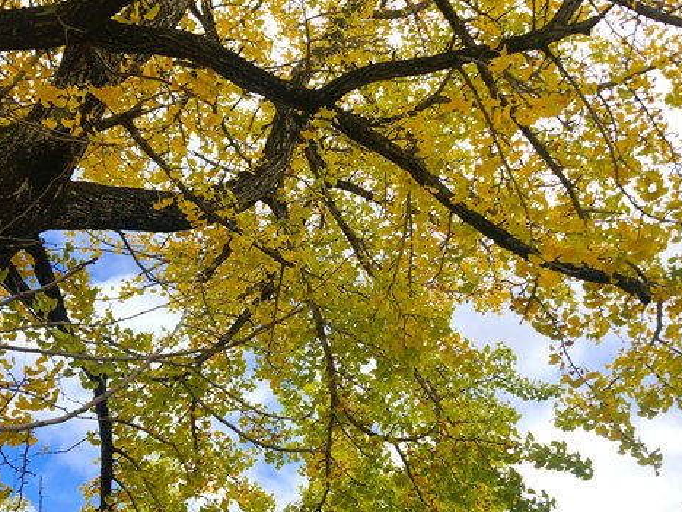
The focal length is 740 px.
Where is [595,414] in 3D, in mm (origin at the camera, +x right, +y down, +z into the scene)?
(1360, 849, 3893)

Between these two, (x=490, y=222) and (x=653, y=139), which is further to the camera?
(x=653, y=139)

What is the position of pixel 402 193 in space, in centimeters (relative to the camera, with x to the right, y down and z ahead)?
(31, -31, 372)

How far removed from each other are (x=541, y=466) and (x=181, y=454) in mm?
2303

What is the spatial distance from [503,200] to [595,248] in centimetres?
39

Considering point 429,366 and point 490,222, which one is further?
point 429,366

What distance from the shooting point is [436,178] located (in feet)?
11.7

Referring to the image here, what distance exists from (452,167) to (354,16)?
156 cm

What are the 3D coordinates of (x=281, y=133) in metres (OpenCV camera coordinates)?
(-0.35, -0.73, 4.48)

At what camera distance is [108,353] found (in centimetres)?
296

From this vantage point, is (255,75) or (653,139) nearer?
(255,75)

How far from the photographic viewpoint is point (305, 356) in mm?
4949

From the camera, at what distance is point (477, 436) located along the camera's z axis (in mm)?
4688

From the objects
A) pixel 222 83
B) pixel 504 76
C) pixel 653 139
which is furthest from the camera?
pixel 653 139

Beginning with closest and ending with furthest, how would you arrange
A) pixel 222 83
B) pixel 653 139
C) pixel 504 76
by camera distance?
pixel 504 76 → pixel 222 83 → pixel 653 139

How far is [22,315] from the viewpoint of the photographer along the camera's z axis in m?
3.71

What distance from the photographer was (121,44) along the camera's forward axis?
11.6 feet

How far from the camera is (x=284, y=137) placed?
443cm

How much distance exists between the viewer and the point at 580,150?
429 cm

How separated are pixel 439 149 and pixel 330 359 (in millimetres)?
1468

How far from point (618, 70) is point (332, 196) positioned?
2.50 metres

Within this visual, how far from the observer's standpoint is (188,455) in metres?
5.01

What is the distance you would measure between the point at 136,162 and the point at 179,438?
85.4 inches
